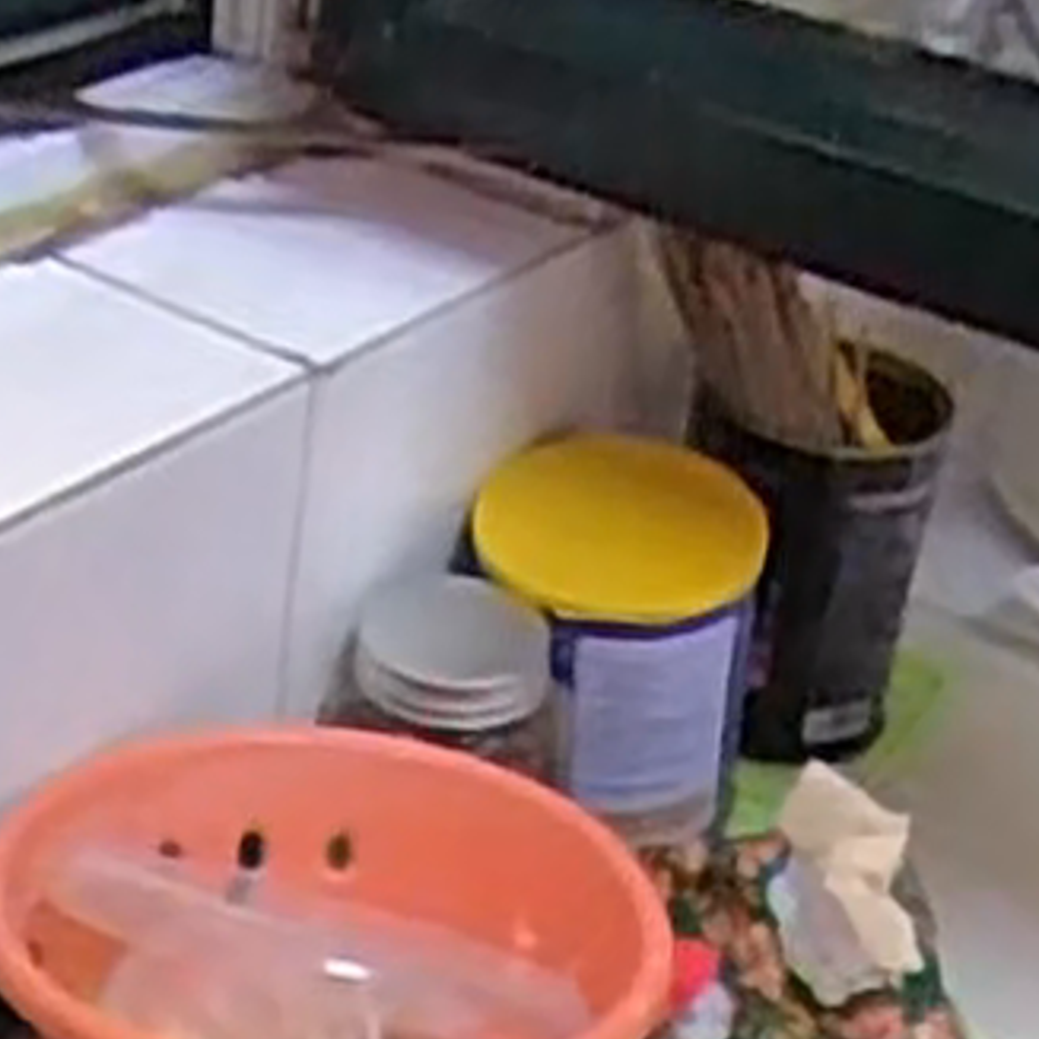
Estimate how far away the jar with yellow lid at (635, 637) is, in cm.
86.0
